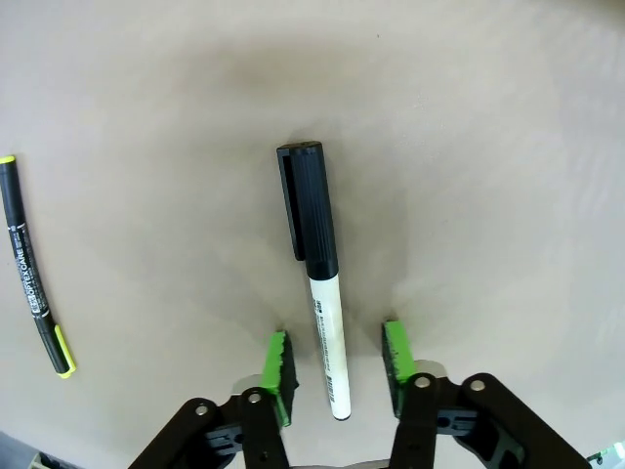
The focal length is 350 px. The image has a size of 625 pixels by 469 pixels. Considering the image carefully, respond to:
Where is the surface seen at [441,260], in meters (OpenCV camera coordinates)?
(0.055, 0.010, 0.140)

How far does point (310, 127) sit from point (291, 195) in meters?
0.03

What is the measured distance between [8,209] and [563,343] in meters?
0.30

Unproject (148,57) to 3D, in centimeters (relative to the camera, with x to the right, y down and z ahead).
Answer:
(-6.1, -6.8, 11.1)

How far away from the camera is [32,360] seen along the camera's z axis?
17.7 centimetres

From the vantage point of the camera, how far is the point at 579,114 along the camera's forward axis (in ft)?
0.37

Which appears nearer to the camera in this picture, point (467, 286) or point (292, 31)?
point (292, 31)

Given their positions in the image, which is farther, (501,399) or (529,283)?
(529,283)

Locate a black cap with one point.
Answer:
(310, 209)

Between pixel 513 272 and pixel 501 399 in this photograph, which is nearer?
pixel 501 399

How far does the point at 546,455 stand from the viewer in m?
0.06

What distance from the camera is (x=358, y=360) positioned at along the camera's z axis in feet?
0.53

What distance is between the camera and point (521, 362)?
0.537 ft

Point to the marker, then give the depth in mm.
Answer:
(327, 355), 151 mm

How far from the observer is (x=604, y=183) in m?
0.12

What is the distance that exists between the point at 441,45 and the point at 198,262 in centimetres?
12.8

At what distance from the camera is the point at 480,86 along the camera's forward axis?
113 mm

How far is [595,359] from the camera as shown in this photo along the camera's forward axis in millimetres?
166

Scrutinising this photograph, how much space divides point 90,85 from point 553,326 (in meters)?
0.25
